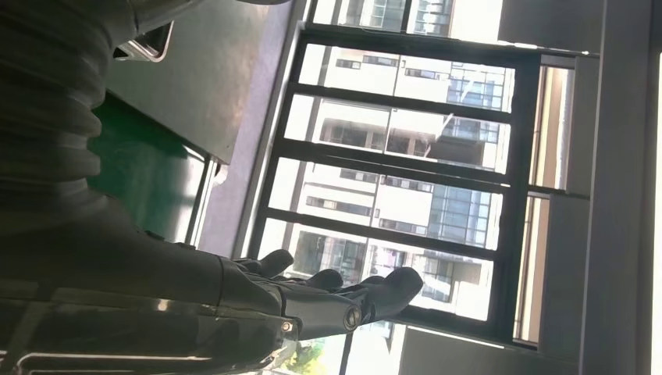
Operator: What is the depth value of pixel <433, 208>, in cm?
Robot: 255.6
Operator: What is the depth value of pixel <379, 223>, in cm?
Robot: 260.8
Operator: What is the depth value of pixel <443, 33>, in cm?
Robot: 277.9
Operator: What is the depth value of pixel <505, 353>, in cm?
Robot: 213.0
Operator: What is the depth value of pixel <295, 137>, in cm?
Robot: 285.3
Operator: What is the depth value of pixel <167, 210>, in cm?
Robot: 60.4
